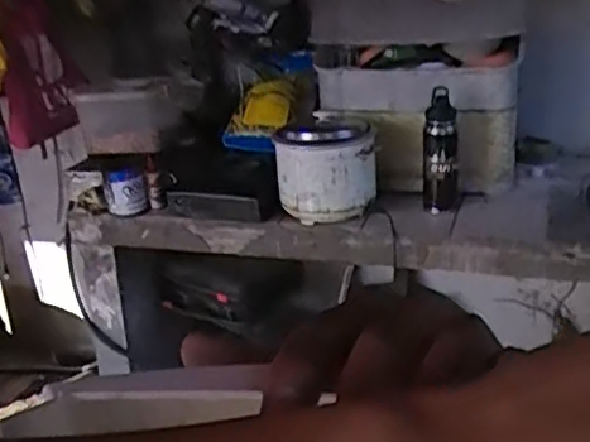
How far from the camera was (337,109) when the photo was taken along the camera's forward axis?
173.5cm

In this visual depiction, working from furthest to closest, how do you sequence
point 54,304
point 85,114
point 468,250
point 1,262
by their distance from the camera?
point 54,304
point 1,262
point 85,114
point 468,250

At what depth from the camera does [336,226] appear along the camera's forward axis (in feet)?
5.330

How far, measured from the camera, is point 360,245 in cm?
165.5

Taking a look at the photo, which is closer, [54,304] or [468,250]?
[468,250]

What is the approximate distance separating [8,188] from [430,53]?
1107 millimetres

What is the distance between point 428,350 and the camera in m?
0.256

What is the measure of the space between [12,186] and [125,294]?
1.335ft

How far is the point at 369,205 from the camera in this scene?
165.7cm

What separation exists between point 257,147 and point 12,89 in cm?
67.4

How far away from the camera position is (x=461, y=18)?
5.677 feet

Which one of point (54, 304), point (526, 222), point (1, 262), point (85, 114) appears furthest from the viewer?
point (54, 304)

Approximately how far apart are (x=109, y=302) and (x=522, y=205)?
3.445 ft

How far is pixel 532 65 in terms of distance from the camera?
1820 millimetres

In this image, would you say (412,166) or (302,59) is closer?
(412,166)

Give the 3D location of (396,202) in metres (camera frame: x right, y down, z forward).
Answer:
(0.231, -0.042, 1.704)

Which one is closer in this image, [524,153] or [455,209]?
[455,209]

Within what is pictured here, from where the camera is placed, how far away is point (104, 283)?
6.084 ft

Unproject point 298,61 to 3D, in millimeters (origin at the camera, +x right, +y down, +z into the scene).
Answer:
(11, -449, 2085)

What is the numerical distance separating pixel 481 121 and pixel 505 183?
18.0 centimetres

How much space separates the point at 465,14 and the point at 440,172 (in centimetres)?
39.7

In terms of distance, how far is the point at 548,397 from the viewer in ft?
0.625

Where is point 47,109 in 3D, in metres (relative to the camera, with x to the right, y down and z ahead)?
(-0.700, -0.316, 2.084)
